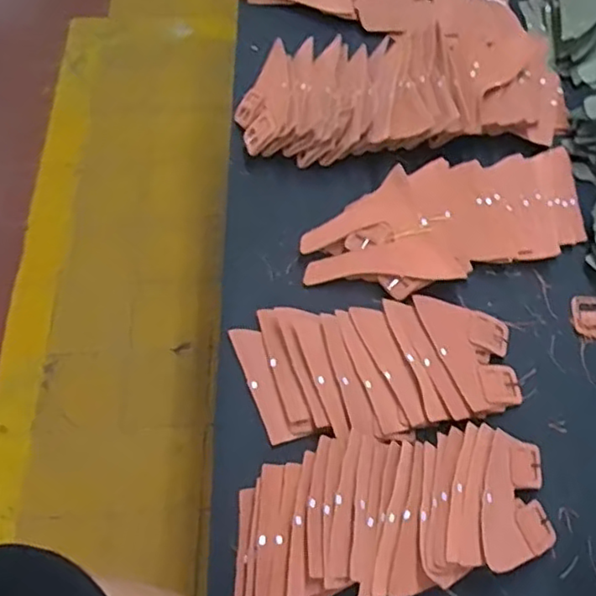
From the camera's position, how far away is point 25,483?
1481mm

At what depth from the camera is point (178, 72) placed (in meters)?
2.06

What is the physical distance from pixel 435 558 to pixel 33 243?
1.49 meters

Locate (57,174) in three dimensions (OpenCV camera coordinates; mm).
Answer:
(-648, -329, 1840)

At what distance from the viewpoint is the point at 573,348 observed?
69.6cm

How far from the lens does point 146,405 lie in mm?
1553

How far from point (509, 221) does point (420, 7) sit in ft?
1.26

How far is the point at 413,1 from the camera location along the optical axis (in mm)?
945

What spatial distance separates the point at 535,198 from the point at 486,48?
24.1 cm

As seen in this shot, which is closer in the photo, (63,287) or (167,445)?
(167,445)

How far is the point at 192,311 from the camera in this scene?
1.65 m

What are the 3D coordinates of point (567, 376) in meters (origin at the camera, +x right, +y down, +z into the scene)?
(0.313, 0.091, 0.680)

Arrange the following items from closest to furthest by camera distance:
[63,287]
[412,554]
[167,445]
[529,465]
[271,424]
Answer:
1. [412,554]
2. [529,465]
3. [271,424]
4. [167,445]
5. [63,287]

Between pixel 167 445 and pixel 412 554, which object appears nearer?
pixel 412 554

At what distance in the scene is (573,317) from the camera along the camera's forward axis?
2.320 ft

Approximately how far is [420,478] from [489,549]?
0.298 feet

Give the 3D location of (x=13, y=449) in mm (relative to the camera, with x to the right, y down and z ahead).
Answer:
(-653, 360, 1510)

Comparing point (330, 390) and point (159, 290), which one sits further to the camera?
point (159, 290)

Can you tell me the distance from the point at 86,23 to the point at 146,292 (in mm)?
958

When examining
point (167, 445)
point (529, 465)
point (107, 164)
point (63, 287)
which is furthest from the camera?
point (107, 164)

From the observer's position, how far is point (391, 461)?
0.59 metres

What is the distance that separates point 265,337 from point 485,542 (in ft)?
1.09

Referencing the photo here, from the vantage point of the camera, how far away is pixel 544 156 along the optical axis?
81.8cm
